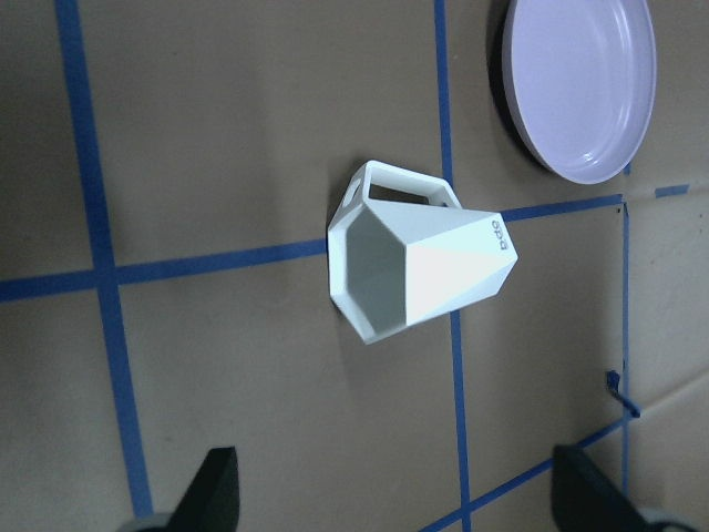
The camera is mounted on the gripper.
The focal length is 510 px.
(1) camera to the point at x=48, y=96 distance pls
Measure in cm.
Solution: 24.2
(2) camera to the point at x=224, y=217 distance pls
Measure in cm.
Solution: 29.4
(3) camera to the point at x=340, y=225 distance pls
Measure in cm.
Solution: 31.9
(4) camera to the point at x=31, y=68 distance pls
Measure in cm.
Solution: 23.8
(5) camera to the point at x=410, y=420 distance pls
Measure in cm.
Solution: 38.6
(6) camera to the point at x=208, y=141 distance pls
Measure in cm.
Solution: 28.5
